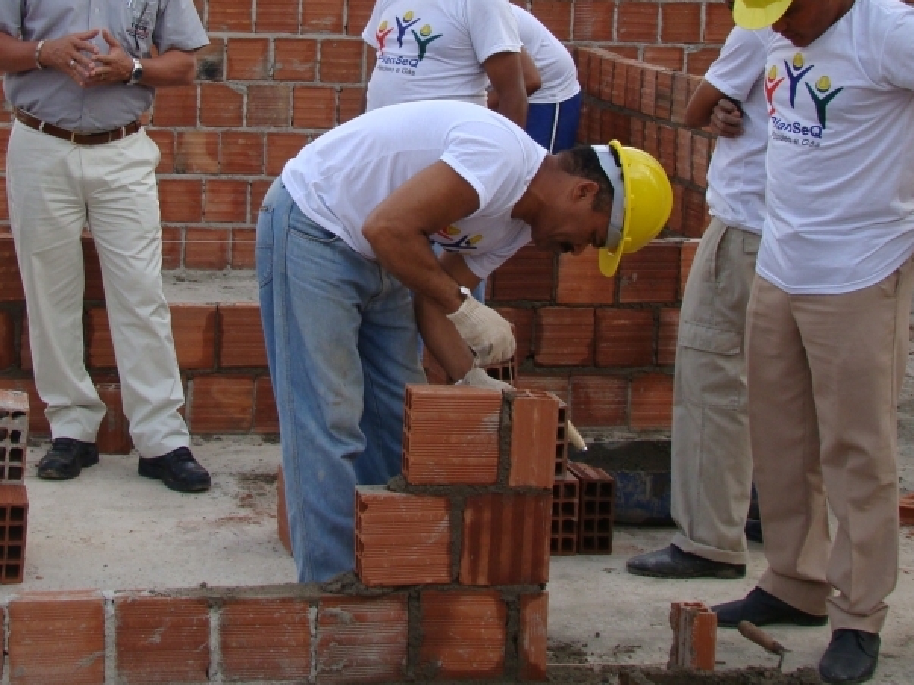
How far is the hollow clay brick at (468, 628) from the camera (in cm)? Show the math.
Opposite edges: (463, 590), (463, 678)
Real size ≈ 19.6 cm
Apparent size = 678 - 590 = 88 px
Focal length ≈ 1500 px
Distance = focal length · real size / apparent size = 1500 · 19.6 / 88 = 334.1 cm
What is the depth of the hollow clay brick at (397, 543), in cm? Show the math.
Opposite edges: (399, 492), (399, 586)
Real size ≈ 20.9 cm
Apparent size = 586 - 492 = 94 px
Distance = focal length · real size / apparent size = 1500 · 20.9 / 94 = 333.5 cm
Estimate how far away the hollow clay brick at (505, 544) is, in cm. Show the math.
Opposite edges: (461, 538), (549, 538)
Real size ≈ 19.7 cm
Apparent size = 549 - 461 = 88 px
Distance = focal length · real size / apparent size = 1500 · 19.7 / 88 = 335.8 cm
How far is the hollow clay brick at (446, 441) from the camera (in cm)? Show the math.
Opposite edges: (403, 435), (499, 435)
Real size ≈ 21.3 cm
Apparent size = 499 - 403 = 96 px
Distance = focal length · real size / apparent size = 1500 · 21.3 / 96 = 332.8 cm
